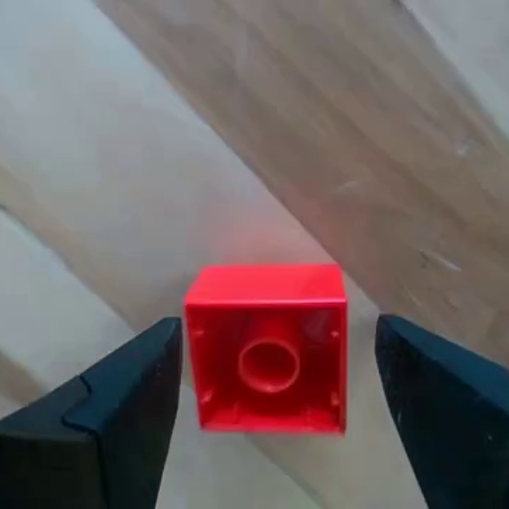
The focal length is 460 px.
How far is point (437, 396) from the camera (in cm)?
7.9
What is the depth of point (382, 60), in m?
0.093
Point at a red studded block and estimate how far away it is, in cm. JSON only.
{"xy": [265, 310], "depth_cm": 9.4}
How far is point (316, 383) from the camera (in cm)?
9.8
